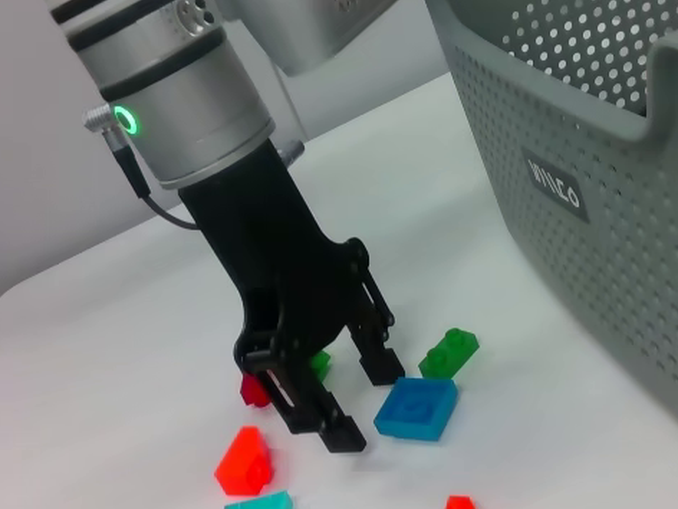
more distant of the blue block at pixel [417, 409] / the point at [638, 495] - The blue block at pixel [417, 409].
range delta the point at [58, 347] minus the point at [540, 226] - 0.23 m.
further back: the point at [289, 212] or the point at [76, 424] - The point at [76, 424].
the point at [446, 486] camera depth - 0.39 m.
